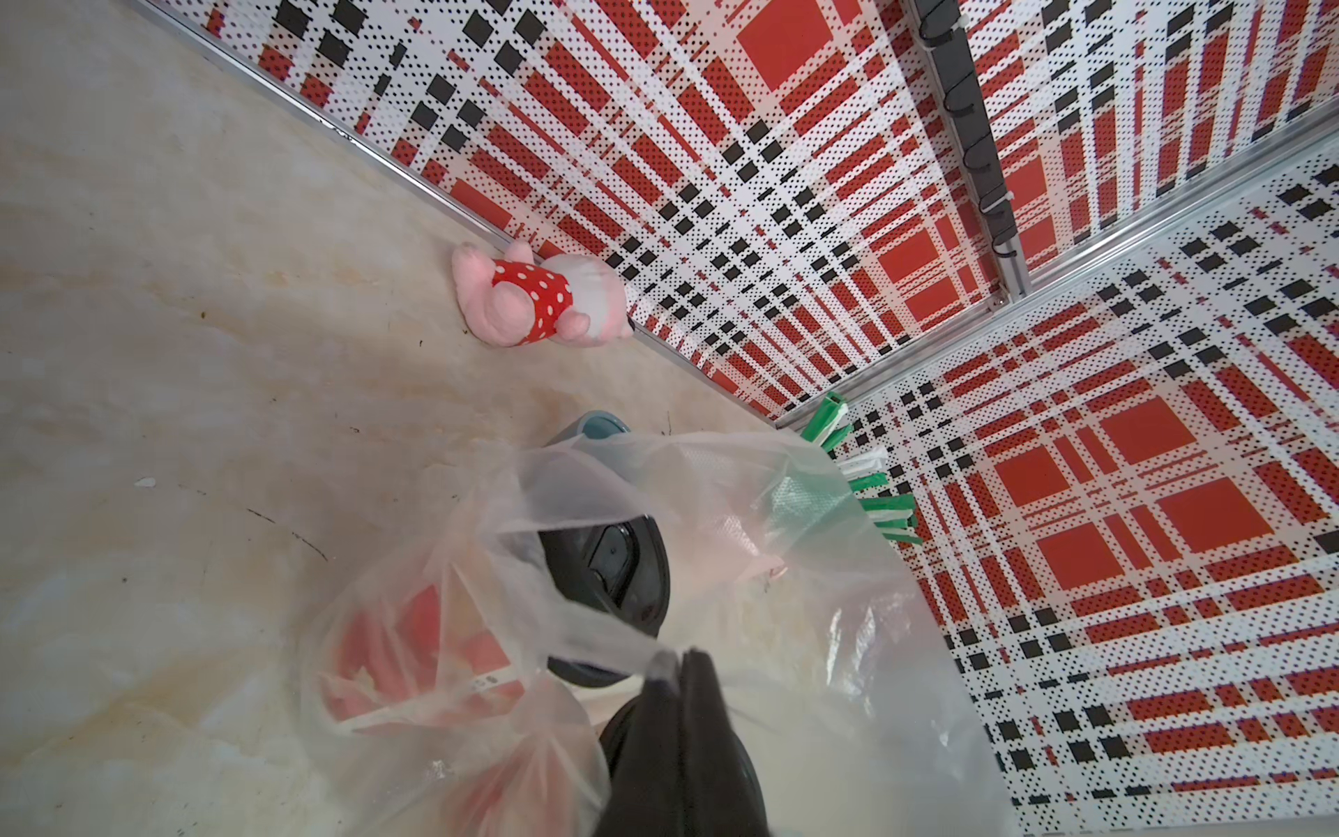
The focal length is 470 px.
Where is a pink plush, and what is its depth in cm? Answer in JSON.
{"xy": [523, 300], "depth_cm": 38.6}
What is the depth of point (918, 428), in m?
0.82
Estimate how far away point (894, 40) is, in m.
0.47
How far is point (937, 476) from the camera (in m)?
0.77
